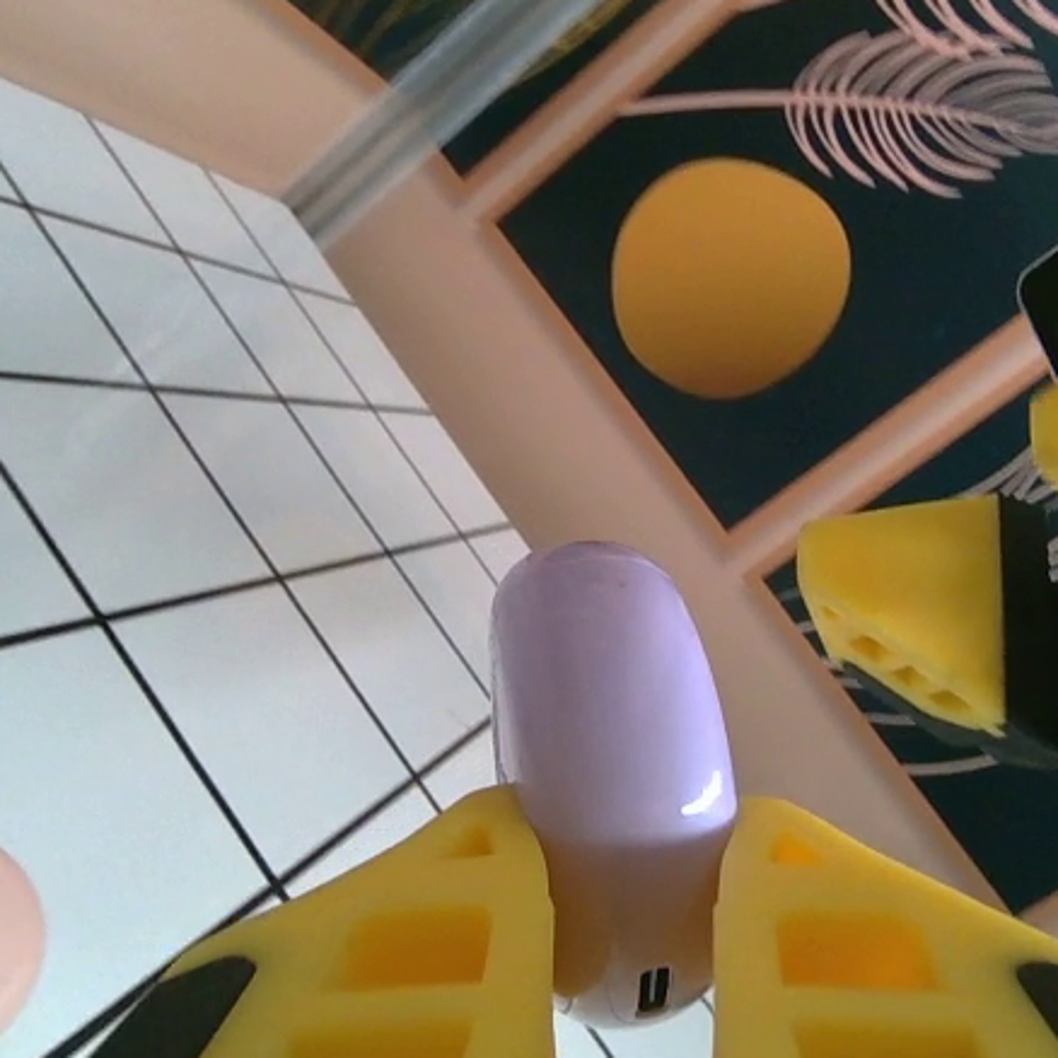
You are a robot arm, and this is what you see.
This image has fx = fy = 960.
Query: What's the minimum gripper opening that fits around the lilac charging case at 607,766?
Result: 1.9 cm
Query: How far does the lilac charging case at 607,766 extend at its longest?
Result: 4.4 cm
